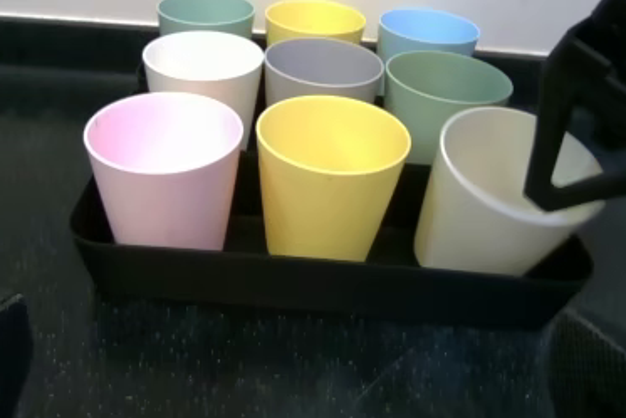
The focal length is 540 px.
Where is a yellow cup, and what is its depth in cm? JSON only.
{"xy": [333, 141], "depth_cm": 30.1}
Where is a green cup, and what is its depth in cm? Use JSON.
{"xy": [217, 12], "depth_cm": 43.6}
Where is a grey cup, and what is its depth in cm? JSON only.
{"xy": [314, 66], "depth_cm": 37.0}
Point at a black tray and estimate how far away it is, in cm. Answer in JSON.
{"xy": [385, 287], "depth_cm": 27.3}
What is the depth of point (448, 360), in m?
0.273
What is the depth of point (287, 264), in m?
0.266
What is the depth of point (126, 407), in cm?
24.1
